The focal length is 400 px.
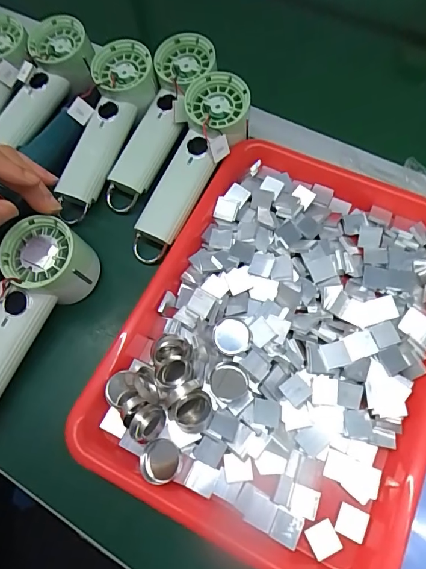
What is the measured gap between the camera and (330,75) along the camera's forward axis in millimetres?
905

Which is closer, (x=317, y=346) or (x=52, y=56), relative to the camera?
(x=317, y=346)

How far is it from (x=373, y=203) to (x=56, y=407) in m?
0.346

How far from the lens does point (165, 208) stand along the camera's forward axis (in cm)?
37.0

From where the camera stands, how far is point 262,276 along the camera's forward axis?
13.82 inches

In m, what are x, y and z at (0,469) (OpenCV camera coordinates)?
(-0.169, 0.147, 0.318)

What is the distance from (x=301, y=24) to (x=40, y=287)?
0.612 metres

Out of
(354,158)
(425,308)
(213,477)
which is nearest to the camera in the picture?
(213,477)

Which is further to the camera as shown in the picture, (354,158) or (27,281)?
(354,158)

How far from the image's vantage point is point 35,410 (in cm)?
34.2

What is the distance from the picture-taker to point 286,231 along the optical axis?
0.369 metres

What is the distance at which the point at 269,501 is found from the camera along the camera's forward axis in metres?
0.295

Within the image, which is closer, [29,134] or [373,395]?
[373,395]

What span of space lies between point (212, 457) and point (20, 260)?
220 millimetres

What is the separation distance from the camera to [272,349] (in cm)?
32.4

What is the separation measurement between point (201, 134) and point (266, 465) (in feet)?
0.968

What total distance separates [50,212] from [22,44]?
236mm

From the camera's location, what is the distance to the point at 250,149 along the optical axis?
1.307 feet

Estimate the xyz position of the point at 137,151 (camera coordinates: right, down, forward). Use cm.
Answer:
(-7.5, -13.1, 39.4)

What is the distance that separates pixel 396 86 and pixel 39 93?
92.6 centimetres

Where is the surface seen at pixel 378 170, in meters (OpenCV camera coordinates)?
(0.170, -0.116, 0.409)

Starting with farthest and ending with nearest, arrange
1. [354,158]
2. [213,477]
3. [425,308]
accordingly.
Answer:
[354,158] > [425,308] > [213,477]

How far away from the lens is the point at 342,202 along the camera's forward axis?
1.288ft
